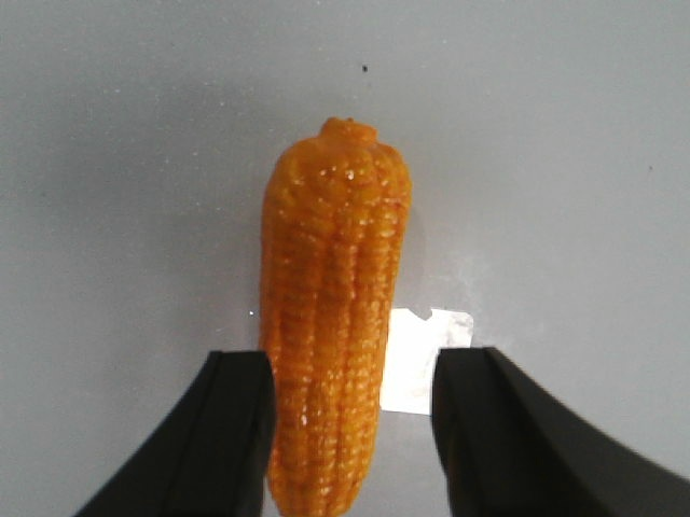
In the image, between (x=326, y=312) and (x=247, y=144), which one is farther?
(x=247, y=144)

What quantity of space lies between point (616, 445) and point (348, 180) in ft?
0.313

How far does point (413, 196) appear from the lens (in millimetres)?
194

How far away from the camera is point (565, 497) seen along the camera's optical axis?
0.073 metres

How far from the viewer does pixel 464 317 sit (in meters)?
0.200

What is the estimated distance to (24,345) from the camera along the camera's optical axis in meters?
0.197

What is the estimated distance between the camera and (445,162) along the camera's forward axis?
193 mm

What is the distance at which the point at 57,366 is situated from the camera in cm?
19.9

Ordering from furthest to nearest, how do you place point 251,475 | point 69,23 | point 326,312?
1. point 69,23
2. point 326,312
3. point 251,475

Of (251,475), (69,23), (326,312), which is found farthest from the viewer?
(69,23)

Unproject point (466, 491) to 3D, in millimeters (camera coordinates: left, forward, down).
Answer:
(-21, 88, 41)

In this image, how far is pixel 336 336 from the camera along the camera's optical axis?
15.6 centimetres

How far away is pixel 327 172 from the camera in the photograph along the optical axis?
0.499 ft

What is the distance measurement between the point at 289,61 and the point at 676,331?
176mm

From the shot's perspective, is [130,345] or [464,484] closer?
[464,484]

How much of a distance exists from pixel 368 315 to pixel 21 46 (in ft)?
0.495

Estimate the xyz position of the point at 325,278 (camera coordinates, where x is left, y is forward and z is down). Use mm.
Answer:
(5, 153, 9)

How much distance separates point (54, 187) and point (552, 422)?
17.9 centimetres

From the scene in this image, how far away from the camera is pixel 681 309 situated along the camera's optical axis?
20.3 centimetres

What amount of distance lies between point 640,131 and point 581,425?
149mm

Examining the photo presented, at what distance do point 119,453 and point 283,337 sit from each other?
0.317 ft

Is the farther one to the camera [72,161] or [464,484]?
[72,161]

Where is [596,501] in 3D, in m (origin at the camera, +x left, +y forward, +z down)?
(-0.032, 0.067, 0.032)
